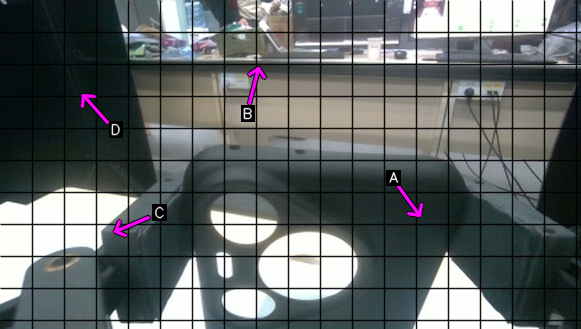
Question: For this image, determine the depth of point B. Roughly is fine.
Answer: around 113 cm

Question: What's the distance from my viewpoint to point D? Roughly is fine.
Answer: around 132 cm

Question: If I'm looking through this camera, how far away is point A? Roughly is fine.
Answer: around 8 cm

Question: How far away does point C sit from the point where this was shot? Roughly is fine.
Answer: around 6 cm

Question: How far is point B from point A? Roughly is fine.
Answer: around 113 cm

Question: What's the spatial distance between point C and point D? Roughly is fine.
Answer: around 157 cm

